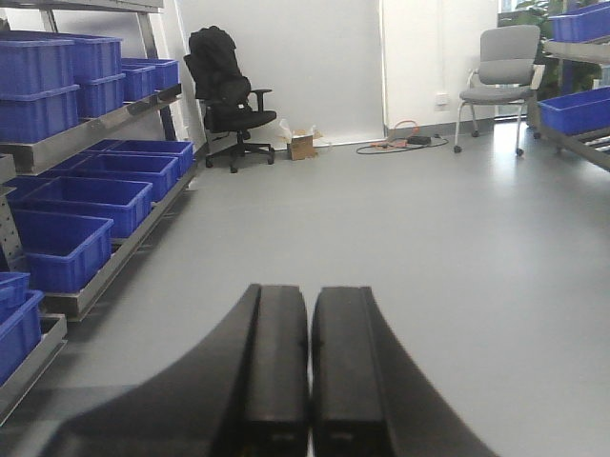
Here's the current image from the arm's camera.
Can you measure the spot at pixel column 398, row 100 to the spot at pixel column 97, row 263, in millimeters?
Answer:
I'd say 2852 millimeters.
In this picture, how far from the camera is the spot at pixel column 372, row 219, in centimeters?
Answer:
It's roughly 258.4 centimeters from the lens.
